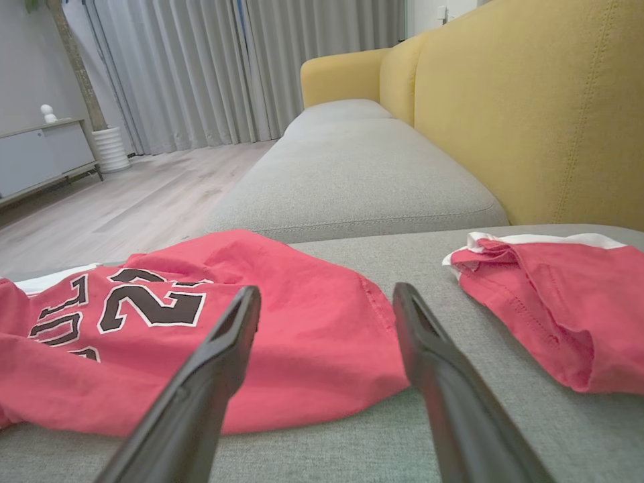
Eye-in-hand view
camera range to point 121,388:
18.4 centimeters
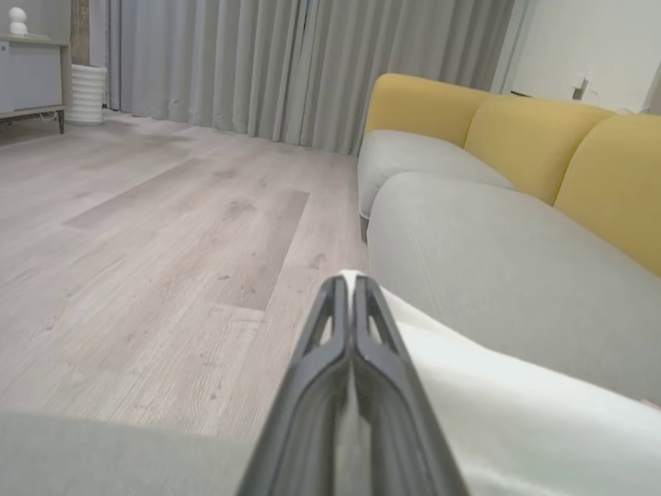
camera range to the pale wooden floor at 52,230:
132.8 centimeters
